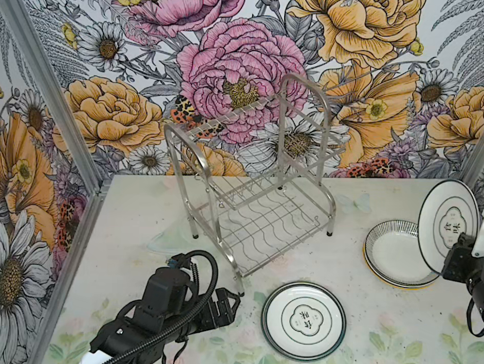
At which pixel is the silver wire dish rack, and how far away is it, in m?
(261, 196), 0.766 m
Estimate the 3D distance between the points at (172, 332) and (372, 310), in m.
0.578
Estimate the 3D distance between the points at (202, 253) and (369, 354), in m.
0.478
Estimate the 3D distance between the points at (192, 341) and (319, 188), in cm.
49.3
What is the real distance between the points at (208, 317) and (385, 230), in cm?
58.5
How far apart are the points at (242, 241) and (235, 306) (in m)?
0.300
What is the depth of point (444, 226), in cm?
75.6
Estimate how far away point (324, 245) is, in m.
1.091
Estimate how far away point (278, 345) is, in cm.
85.7
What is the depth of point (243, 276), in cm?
92.9
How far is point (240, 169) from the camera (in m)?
1.233
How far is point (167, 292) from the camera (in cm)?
59.0
